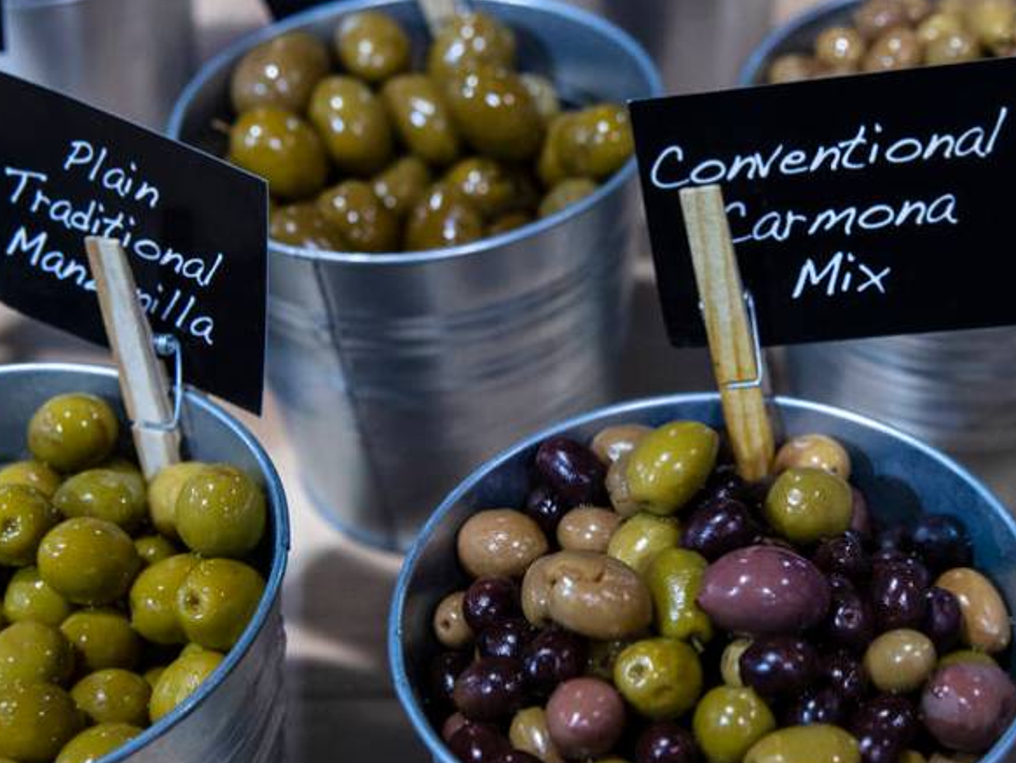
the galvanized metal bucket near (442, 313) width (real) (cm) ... 12.8
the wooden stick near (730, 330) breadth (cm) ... 1.0
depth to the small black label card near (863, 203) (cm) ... 57.3
